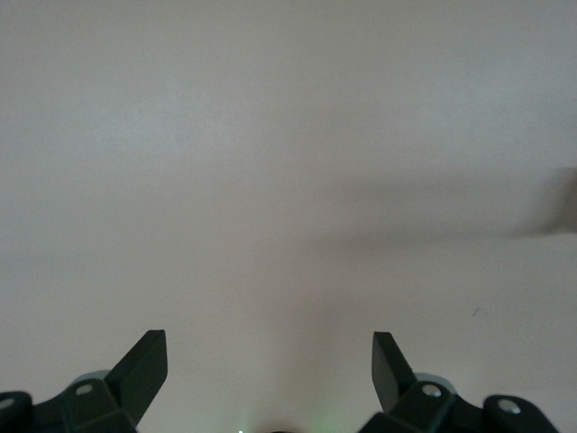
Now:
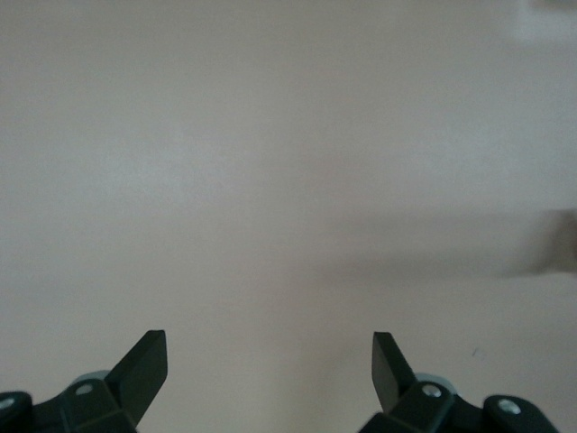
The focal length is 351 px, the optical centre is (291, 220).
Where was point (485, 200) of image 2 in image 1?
[497, 156]
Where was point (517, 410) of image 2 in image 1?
on the gripper
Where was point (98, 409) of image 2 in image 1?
on the gripper
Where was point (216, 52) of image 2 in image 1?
out of view
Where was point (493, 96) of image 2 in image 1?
[515, 41]
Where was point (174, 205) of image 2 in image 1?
[169, 158]
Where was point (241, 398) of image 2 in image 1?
[240, 354]
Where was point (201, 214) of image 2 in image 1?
[197, 167]
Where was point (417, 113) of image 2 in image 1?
[431, 59]
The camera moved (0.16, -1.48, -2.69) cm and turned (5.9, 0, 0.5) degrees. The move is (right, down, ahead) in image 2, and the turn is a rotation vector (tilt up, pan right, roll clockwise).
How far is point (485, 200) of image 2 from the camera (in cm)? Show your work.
Same point in image 1: (497, 156)
Lens distortion: small
Corrected for the turn = (497, 156) rotated by (-5.9, 0, -0.5) degrees = (494, 191)
Shift in x = 494 - 485 = 9 px, too small to triangulate
Depth ≈ 64.1 cm
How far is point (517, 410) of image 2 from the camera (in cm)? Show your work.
Same point in image 1: it moves with the camera, so can't triangulate
Depth ≈ 9.3 cm
